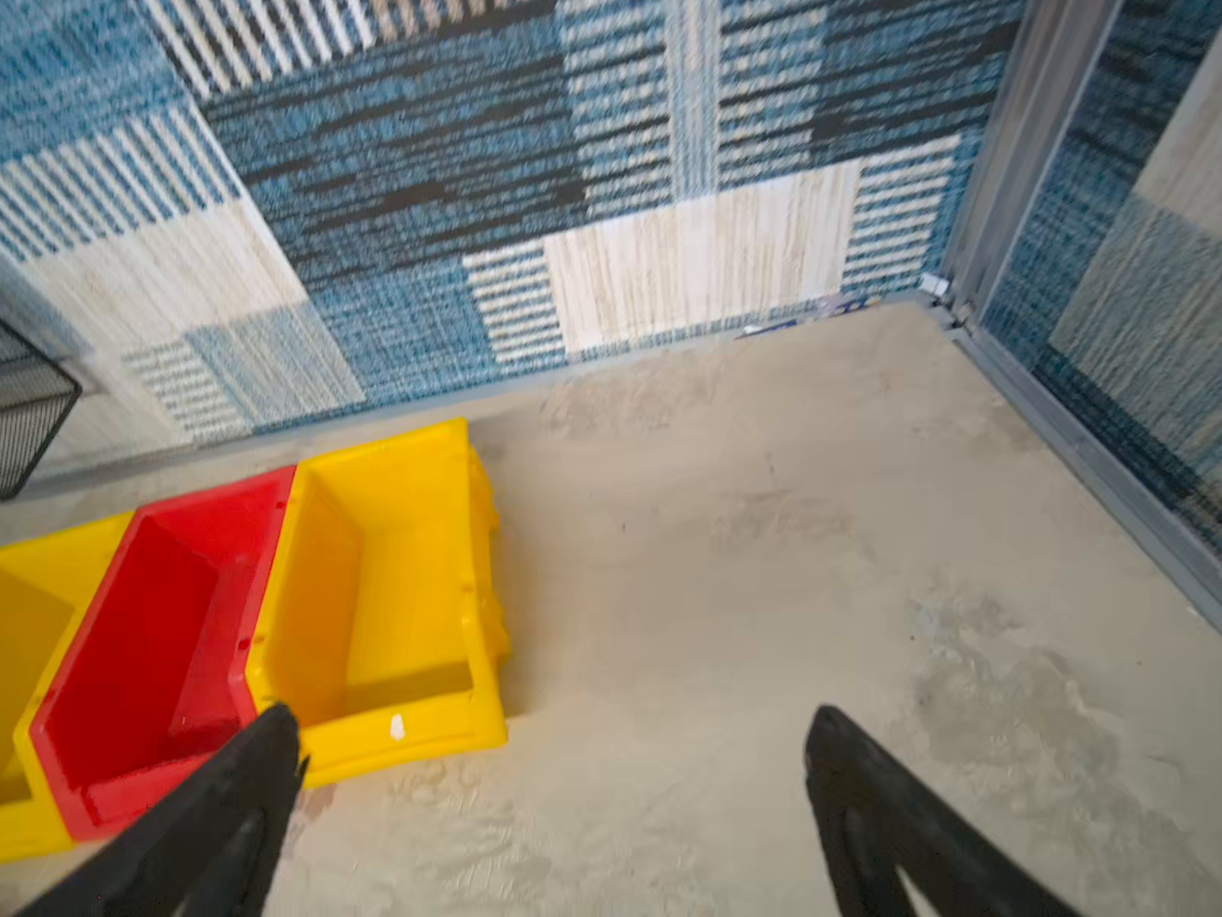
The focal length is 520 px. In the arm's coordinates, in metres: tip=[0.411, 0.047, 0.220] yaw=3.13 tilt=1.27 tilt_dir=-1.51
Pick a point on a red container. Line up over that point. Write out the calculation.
Red container: pixel (146, 701)
Where the gripper would land: (656, 909)
Gap right in the image ≈ -0.303 m
Gap up in the image ≈ 0.095 m
Image right, in the arm's axes = (cos(yaw), sin(yaw)) = (cos(3.13), sin(3.13)) = (-1.000, 0.012)
Image up, in the arm's axes = (-sin(yaw), cos(yaw)) = (-0.012, -1.000)
Move = gap right × image right + gap up × image up = -0.303 × (-1.000, 0.012) + 0.095 × (-0.012, -1.000) = (0.302, -0.099) m
New position = tip + move = (0.411, 0.047) + (0.302, -0.099) = (0.713, -0.052) m
Length of the move = √(0.302² + (-0.099)²) = 0.318 m
Lined up to begin with (within 0.02 m)? 0.318 ≥ 0.02, so no
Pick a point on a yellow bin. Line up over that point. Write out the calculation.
Yellow bin: pixel (380, 644)
Where the gripper would land: (656, 909)
Gap right in the image ≈ -0.161 m
Gap up in the image ≈ 0.127 m
Image right, in the arm's axes = (cos(yaw), sin(yaw)) = (cos(3.13), sin(3.13)) = (-1.000, 0.012)
Image up, in the arm's axes = (-sin(yaw), cos(yaw)) = (-0.012, -1.000)
Move = gap right × image right + gap up × image up = -0.161 × (-1.000, 0.012) + 0.127 × (-0.012, -1.000) = (0.159, -0.129) m
New position = tip + move = (0.411, 0.047) + (0.159, -0.129) = (0.570, -0.082) m
Length of the move = √(0.159² + (-0.129)²) = 0.205 m
Lined up to begin with (within 0.02 m)? 0.205 ≥ 0.02, so no
